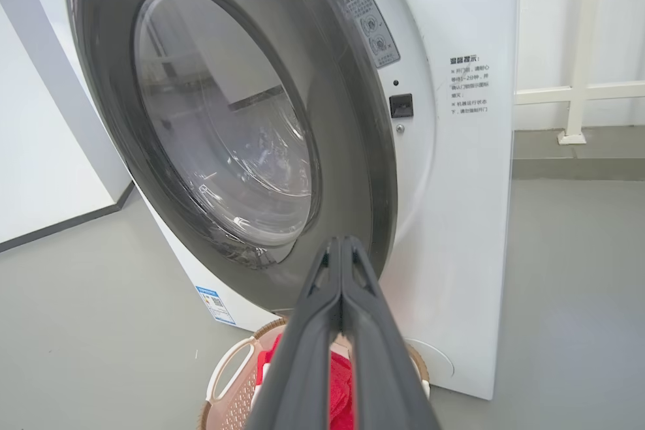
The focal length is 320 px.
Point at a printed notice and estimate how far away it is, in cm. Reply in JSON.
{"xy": [469, 68], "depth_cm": 25.2}
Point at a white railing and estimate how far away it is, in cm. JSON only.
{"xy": [582, 91], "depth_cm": 88.9}
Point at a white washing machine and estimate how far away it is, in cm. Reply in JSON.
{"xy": [251, 94], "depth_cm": 40.4}
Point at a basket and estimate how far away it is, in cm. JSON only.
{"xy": [224, 412], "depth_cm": 43.7}
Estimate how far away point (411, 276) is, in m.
0.388
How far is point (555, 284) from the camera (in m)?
0.623
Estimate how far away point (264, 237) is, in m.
0.444
